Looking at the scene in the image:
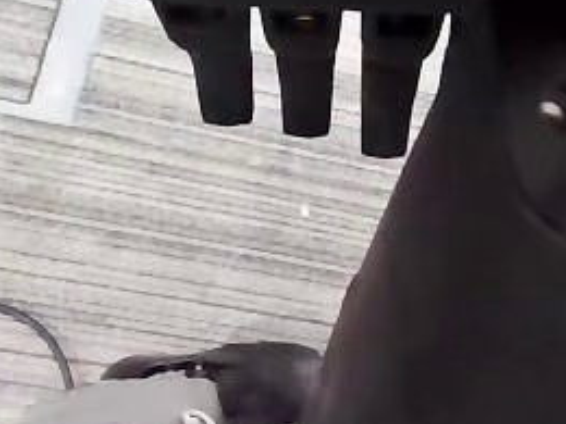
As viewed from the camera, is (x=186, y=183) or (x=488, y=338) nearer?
(x=488, y=338)

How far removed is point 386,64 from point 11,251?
0.534 meters

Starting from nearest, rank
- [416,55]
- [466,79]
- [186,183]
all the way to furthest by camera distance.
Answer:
[466,79], [416,55], [186,183]

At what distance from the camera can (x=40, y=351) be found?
58.9 centimetres

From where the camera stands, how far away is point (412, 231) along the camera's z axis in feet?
0.278

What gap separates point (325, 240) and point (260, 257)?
0.065m

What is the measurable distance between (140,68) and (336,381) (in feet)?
1.878

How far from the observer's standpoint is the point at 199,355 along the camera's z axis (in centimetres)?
58.3

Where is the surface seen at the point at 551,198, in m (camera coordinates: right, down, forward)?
(0.027, -0.001, 0.064)

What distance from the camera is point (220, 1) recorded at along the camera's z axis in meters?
0.080

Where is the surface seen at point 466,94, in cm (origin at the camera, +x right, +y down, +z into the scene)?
(2.1, -1.3, 7.3)

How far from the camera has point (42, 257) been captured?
0.600 meters

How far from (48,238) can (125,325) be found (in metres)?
0.100

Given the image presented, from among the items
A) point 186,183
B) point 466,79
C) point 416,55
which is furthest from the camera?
point 186,183

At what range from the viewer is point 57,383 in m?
0.586

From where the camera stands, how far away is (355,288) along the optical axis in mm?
103

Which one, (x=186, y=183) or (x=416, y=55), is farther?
(x=186, y=183)

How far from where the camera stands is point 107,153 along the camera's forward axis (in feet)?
2.033

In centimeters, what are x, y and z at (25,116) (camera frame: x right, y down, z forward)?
(-22.7, -8.6, 61.7)

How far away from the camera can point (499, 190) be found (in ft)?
0.226

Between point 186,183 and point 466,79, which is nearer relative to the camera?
point 466,79
